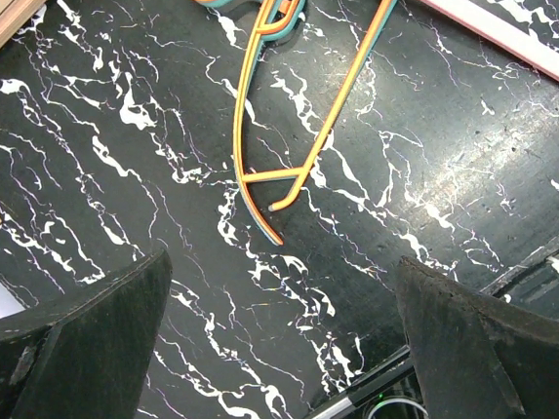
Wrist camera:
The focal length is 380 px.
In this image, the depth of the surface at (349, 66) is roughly 34.6 cm.
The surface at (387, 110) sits 34.7 cm from the camera.
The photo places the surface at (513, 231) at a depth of 34.7 cm.
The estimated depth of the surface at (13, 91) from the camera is 40.0 cm.
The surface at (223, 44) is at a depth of 36.0 cm.
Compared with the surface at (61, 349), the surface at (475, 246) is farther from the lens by 27.5 cm.
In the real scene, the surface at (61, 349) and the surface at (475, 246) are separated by 35.8 cm, point to point.
